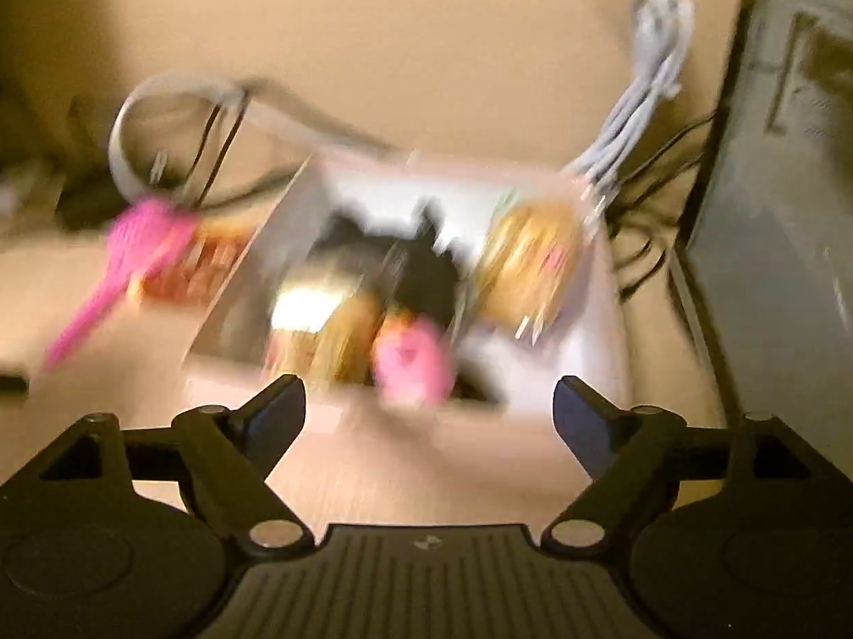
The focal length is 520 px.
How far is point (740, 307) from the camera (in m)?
0.248
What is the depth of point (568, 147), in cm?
39.0
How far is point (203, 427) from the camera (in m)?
0.081
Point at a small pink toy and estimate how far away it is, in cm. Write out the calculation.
Location: (411, 357)
Edges: (372, 361), (452, 361)
Apparent size = 452 - 372 = 80 px
True size: about 3.6 cm
Depth = focal length * true size / apparent size = 520 * 3.6 / 80 = 23.4 cm
